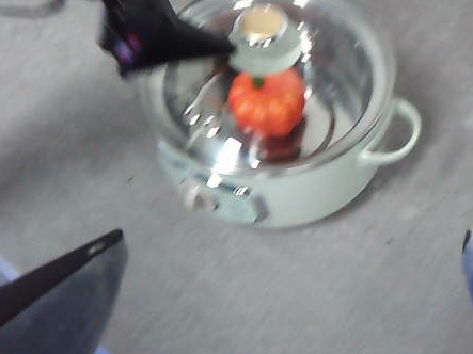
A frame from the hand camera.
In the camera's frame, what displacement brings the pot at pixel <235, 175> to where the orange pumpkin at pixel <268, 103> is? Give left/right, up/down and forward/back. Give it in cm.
right 2.3 centimeters / up 6.7 centimeters / forward 7.6 centimeters
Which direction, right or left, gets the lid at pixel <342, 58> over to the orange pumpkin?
left
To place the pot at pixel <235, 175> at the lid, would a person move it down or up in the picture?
up
